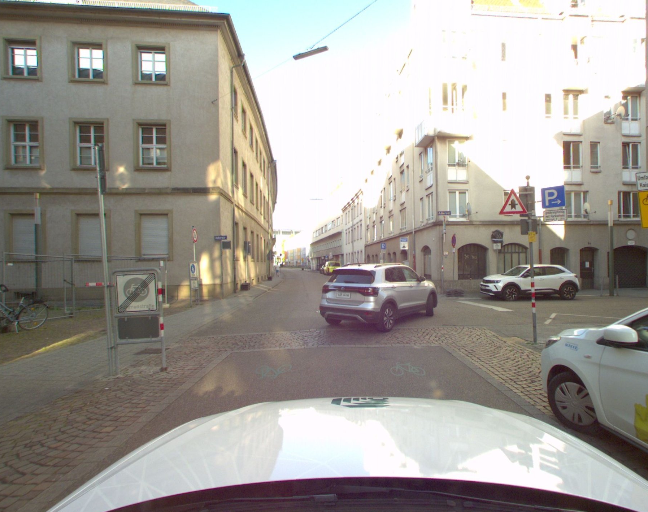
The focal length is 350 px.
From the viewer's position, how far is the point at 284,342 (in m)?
7.27

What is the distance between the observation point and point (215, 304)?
15.1m

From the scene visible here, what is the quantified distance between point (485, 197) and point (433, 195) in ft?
8.75

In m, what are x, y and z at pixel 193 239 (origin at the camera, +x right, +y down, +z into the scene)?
(-5.30, -0.64, 15.03)

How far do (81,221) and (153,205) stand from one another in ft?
11.0

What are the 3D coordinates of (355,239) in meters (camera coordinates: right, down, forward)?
(4.27, -2.14, 46.25)

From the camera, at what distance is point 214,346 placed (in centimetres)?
732

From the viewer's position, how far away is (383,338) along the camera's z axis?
7.36m

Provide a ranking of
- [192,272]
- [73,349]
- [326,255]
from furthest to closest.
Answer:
[326,255], [192,272], [73,349]

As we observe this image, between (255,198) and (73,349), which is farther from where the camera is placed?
(255,198)

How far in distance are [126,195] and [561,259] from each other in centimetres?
2221

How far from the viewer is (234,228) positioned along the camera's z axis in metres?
19.9

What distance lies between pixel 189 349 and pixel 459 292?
1294 centimetres

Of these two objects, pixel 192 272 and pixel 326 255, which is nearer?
pixel 192 272

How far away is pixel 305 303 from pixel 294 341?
6.85m

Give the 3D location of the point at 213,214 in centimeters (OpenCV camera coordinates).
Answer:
(-521, -194, 1735)

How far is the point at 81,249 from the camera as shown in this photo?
1748cm

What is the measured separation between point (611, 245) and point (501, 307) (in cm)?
846

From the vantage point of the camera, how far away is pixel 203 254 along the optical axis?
17.3 meters

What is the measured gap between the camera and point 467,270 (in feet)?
70.7

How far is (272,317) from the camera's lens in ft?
34.5

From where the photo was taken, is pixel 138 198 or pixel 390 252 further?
pixel 390 252

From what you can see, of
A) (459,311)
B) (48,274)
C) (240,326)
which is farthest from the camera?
(48,274)
